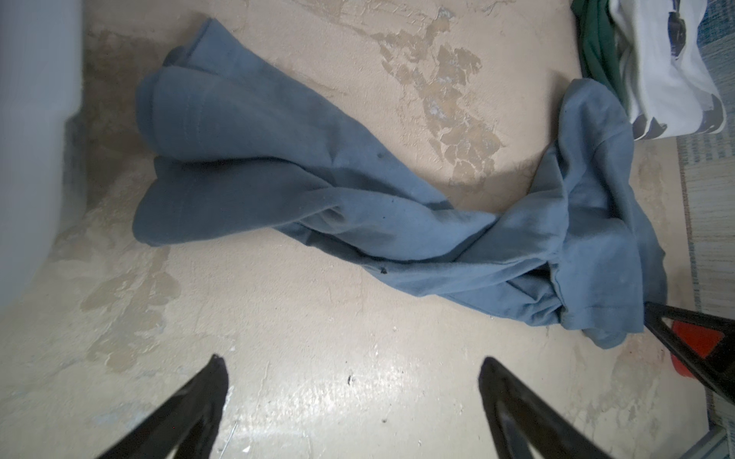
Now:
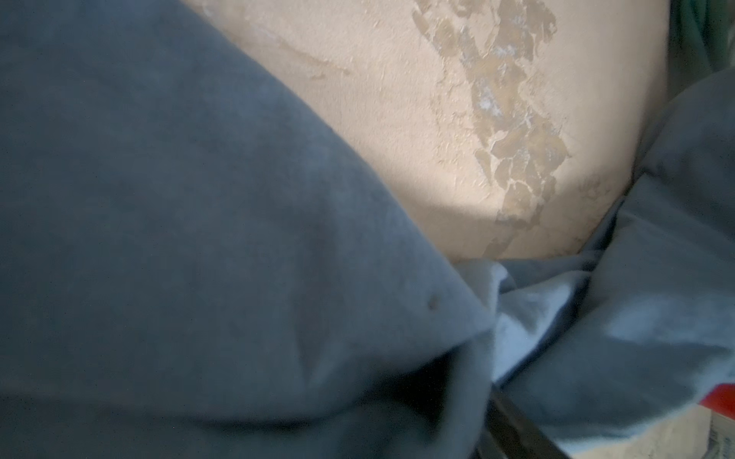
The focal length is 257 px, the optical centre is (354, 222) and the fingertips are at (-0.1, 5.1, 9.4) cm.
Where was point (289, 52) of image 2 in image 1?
[314, 84]
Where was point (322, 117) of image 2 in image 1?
[334, 104]
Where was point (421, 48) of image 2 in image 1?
[388, 80]
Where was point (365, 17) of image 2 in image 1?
[354, 65]
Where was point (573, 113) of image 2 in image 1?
[502, 117]
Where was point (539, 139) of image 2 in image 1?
[476, 134]
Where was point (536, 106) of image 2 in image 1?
[471, 112]
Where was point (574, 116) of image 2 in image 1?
[503, 120]
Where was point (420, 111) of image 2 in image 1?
[389, 115]
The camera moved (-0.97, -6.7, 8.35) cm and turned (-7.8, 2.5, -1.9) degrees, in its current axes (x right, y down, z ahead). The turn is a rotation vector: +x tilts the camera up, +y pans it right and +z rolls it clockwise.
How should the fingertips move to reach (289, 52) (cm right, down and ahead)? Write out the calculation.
Same point in image 1: (314, 84)
Lens distortion: small, but non-square pixels can throw off triangulation
Estimated depth ≈ 11.2 cm
Right of the camera ≈ -2.8 cm
Down from the camera ≈ -6.9 cm
Offset = (right, down, depth) - fingertips = (-2.8, -6.9, 11.2) - (-0.1, 5.1, 9.4) = (-2.7, -12.0, 1.8) cm
Would the fingertips close on that exact spot? no
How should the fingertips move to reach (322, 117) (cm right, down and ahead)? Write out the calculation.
Same point in image 1: (334, 104)
Lens distortion: small, but non-square pixels can throw off triangulation
Estimated depth ≈ 11.9 cm
Right of the camera ≈ -1.5 cm
Down from the camera ≈ -4.5 cm
Offset = (right, down, depth) - fingertips = (-1.5, -4.5, 11.9) - (-0.1, 5.1, 9.4) = (-1.4, -9.6, 2.5) cm
Would the fingertips close on that exact spot? no
